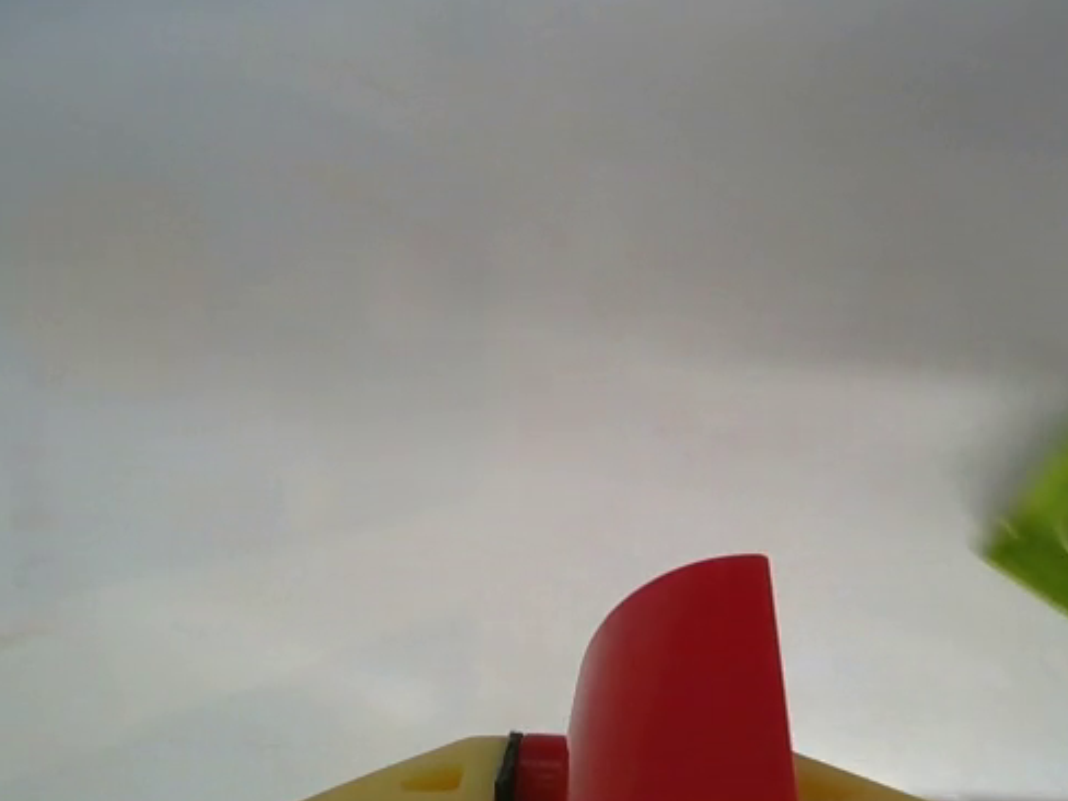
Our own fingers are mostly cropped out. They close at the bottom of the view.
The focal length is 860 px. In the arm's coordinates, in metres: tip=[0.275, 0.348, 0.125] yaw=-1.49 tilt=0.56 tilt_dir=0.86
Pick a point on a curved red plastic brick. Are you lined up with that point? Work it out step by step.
Curved red plastic brick: at (679, 701)
Where the gripper would land: (827, 592)
Offset right in the picture ≈ 0.011 m, after correcting for the viewing angle (in raw pixels, the point is left of the landing spot)
Offset up in the picture ≈ 0.016 m, after correcting for the viewing angle (in raw pixels, the point is below the landing spot)
Picture right, in the arm's axes = (cos(yaw), sin(yaw)) = (cos(-1.49), sin(-1.49)) = (0.081, -0.997)
Picture up, in the arm's axes = (-sin(yaw), cos(yaw)) = (0.997, 0.081)
Move = offset right × picture right + offset up × picture up = 0.011 × (0.081, -0.997) + 0.016 × (0.997, 0.081) = (0.017, -0.010) m
New position = tip + move = (0.275, 0.348) + (0.017, -0.010) = (0.292, 0.338) m
Distance to move = √(0.017² + (-0.010)²) = 0.01972 m
Lined up (within 0.02 m)? 0.01972 < 0.02, so yes
